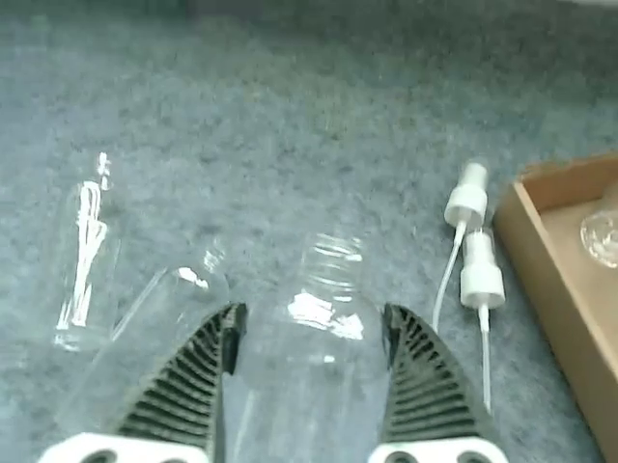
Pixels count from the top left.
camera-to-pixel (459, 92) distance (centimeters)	32.4
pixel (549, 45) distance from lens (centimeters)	34.5
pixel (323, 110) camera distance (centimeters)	31.8
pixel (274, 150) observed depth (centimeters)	30.1
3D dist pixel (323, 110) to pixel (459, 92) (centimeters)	10.2
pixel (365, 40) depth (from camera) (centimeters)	34.9
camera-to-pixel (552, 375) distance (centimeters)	23.1
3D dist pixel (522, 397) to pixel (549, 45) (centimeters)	27.3
